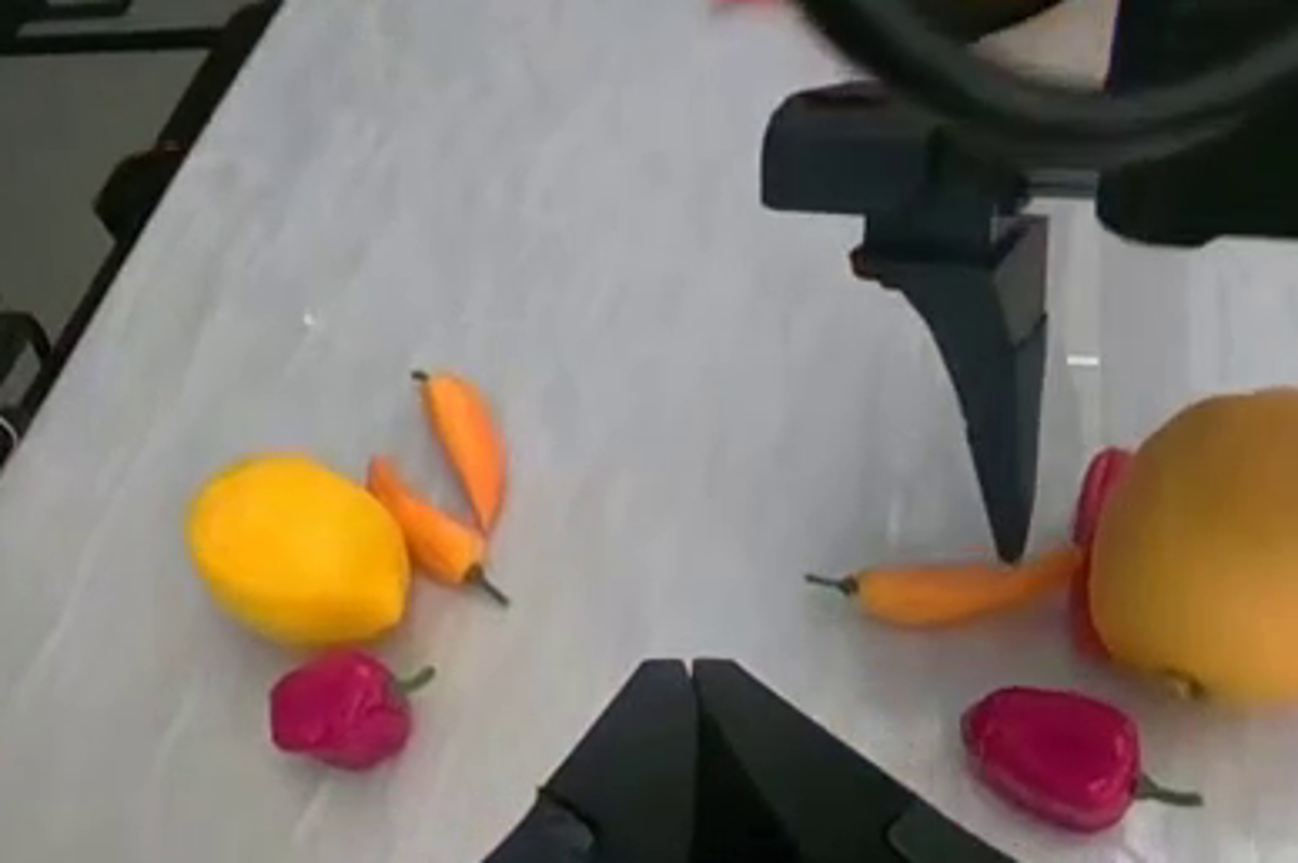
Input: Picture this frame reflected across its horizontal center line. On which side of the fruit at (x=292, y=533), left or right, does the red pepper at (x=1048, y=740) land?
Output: Right.
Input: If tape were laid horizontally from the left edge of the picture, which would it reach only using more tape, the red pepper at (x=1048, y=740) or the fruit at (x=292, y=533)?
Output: The red pepper.
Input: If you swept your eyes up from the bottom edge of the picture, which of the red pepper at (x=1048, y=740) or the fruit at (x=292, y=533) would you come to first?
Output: The red pepper.
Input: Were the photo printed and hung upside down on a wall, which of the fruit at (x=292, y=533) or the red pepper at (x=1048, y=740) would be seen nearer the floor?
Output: The fruit.
